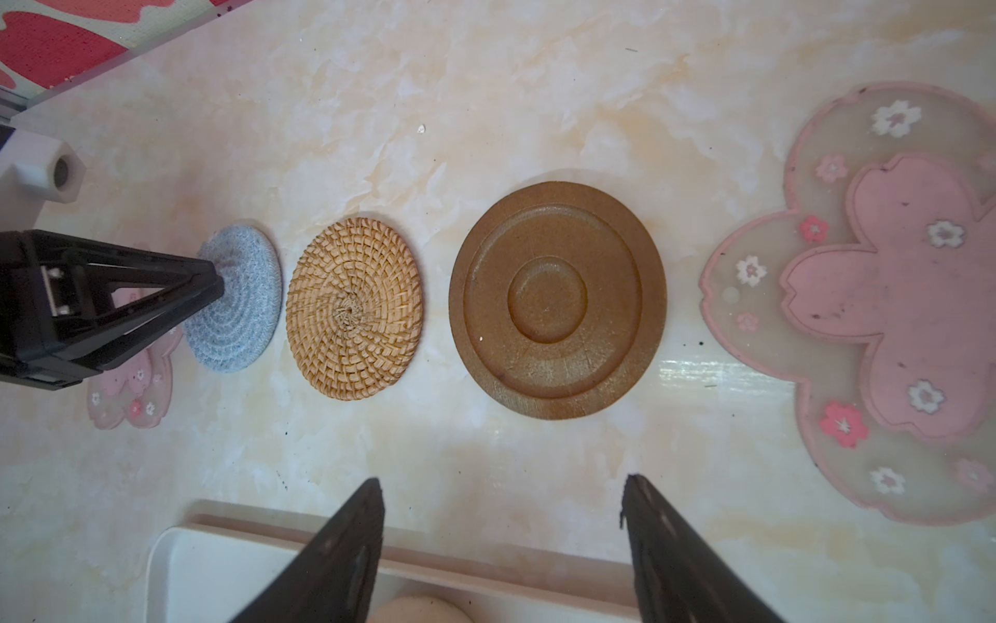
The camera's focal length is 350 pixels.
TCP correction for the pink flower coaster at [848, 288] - 0.139 m to the right, 0.030 m up
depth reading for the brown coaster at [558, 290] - 0.173 m
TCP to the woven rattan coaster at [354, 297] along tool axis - 0.136 m
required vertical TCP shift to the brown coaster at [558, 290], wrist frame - 0.016 m up
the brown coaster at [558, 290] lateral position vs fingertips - 0.028 m to the right
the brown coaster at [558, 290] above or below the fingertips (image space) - Above
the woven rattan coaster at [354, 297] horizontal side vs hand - Left
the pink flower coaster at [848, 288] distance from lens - 0.140 m
